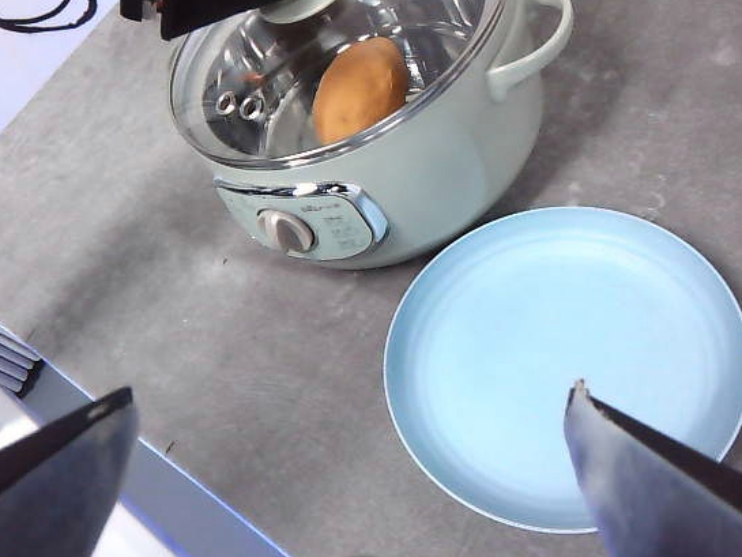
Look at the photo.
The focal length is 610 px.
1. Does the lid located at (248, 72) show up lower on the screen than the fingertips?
nope
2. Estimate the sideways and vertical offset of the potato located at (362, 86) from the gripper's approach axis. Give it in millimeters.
right 7 millimeters and up 48 millimeters
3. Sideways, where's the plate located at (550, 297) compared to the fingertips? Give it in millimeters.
right 126 millimeters
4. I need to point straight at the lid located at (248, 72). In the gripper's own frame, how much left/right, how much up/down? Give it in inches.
left 3 inches and up 2 inches
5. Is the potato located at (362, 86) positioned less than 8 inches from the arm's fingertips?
nope
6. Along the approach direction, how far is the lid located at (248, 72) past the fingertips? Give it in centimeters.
38 centimeters
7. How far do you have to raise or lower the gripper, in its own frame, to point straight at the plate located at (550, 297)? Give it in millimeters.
down 77 millimeters
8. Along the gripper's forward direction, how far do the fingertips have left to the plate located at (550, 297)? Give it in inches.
10 inches
